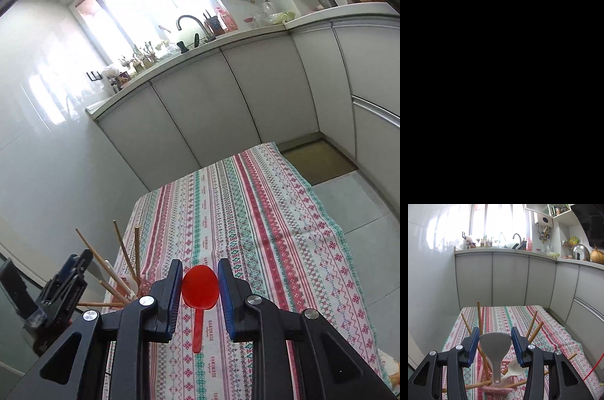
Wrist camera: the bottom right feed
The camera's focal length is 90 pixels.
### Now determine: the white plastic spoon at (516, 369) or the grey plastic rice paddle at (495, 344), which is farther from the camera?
white plastic spoon

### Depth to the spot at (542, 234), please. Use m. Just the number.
1.265

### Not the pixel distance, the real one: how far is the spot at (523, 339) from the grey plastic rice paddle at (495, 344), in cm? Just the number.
4.2

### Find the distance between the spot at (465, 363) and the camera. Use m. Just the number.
0.059

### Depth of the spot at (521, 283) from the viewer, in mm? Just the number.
1049

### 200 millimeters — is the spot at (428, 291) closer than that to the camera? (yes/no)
no

